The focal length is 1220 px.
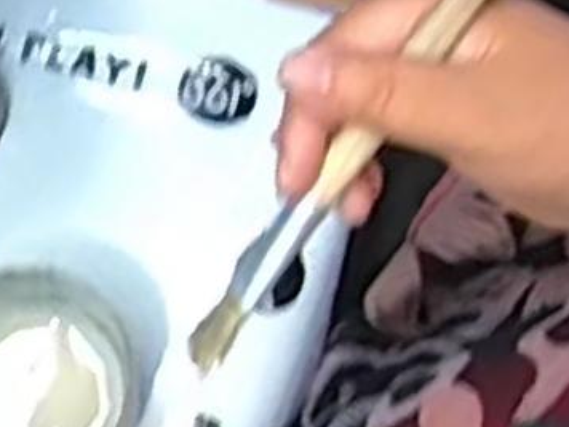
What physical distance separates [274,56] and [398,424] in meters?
0.21

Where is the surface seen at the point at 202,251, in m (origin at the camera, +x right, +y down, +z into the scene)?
(-0.034, 0.016, 0.512)

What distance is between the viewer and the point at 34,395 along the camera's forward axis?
470 mm

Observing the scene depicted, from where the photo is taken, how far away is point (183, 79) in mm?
536

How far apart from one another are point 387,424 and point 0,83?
243 mm

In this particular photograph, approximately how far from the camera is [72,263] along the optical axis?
0.51 metres

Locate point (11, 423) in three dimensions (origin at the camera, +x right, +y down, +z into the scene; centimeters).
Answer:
(-10.6, 8.2, 47.1)

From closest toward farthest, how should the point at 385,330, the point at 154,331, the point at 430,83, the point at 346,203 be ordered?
the point at 430,83, the point at 346,203, the point at 154,331, the point at 385,330

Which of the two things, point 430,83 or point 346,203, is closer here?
point 430,83

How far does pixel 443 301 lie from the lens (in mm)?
564

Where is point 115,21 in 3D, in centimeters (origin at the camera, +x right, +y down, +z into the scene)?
(-7.5, -8.5, 53.8)

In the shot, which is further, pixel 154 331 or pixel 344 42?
pixel 154 331

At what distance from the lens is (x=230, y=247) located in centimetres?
51.3

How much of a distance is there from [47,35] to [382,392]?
214 millimetres

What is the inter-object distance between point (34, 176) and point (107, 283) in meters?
0.06

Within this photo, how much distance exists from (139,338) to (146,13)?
0.483 feet

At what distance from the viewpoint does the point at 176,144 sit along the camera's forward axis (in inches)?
20.81

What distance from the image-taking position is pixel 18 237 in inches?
19.86

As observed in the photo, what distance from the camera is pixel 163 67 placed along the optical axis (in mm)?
537

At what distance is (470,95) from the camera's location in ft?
1.10

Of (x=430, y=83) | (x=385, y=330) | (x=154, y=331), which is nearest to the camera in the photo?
(x=430, y=83)

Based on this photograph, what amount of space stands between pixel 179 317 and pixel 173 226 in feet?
0.13

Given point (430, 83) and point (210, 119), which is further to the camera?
point (210, 119)
